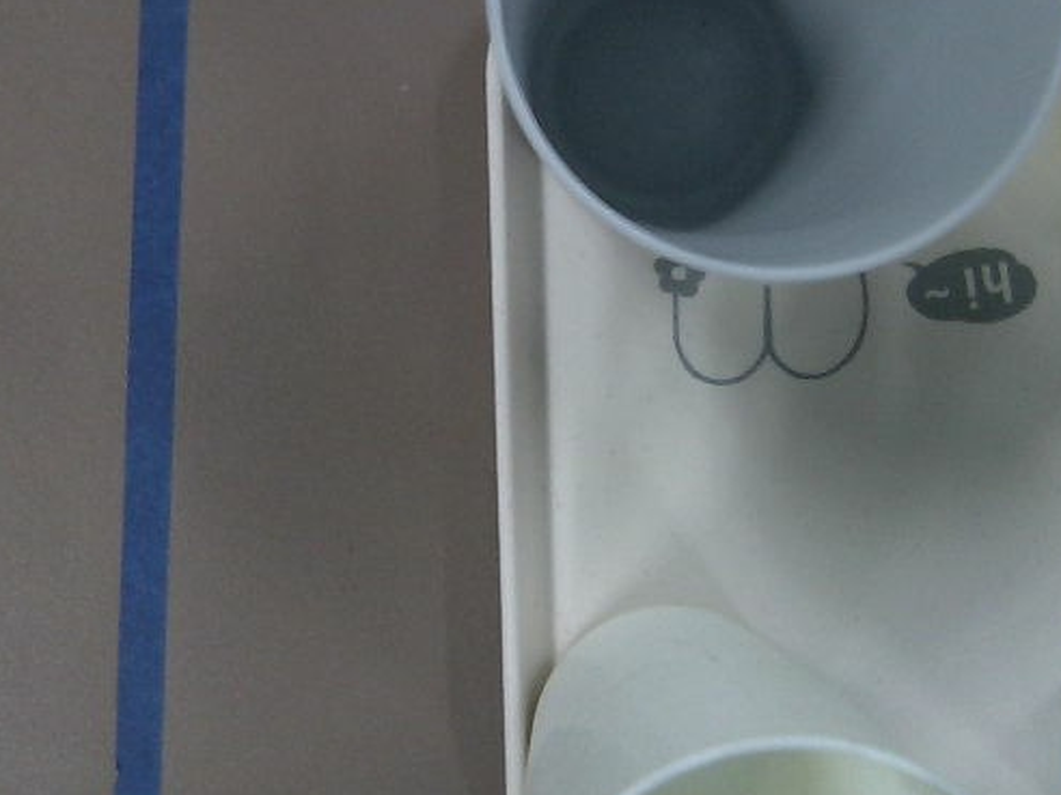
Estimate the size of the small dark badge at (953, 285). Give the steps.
Actual span ≈ 2.8 cm
Endpoints: (908, 285), (1036, 285)
Span in pixels = 1036 − 908 = 128 px
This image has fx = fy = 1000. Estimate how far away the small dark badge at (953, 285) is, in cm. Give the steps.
Depth = focal length × actual span ÷ span in pixels = 1000 × 2.8 ÷ 128 = 21.9 cm
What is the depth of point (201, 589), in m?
0.213
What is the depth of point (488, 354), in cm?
21.4
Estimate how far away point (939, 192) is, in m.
0.138
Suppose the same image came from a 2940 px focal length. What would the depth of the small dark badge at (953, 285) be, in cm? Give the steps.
Depth = focal length × actual span ÷ span in pixels = 2940 × 2.8 ÷ 128 = 64.3 cm
